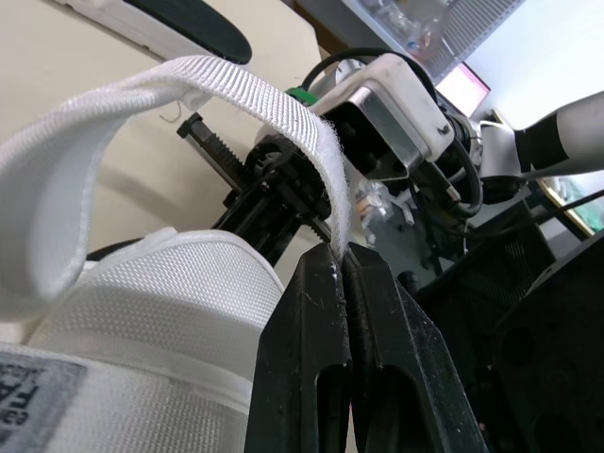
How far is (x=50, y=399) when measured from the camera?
7.4cm

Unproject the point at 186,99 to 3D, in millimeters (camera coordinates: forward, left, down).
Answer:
(83, 26, -29)

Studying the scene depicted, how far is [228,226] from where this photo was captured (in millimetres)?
174

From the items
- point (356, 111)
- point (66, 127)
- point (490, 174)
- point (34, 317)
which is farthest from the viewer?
point (490, 174)

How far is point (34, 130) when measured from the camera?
0.070 m

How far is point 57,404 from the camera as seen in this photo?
7.4cm

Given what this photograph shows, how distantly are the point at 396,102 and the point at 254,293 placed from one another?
0.298ft

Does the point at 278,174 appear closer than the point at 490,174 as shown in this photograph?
Yes

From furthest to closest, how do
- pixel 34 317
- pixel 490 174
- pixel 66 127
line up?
1. pixel 490 174
2. pixel 34 317
3. pixel 66 127

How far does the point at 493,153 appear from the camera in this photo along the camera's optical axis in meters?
0.333

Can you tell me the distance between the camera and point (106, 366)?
0.287 ft

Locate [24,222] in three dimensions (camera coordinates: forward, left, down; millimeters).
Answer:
(80, 61, -1)

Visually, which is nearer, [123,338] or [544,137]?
[123,338]

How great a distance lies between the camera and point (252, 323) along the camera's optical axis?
12.3 centimetres

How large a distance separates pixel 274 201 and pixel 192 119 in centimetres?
5.8

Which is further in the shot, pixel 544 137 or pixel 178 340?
pixel 544 137

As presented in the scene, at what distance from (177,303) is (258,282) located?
3.6 cm

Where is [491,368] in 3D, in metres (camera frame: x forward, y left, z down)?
(0.305, -0.156, 0.117)

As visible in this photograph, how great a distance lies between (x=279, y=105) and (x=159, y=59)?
0.252 meters

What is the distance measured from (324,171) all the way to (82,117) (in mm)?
50

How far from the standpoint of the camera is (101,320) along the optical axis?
93 millimetres

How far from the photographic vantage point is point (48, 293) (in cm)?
9.7

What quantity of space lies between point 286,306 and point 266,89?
4.8 centimetres
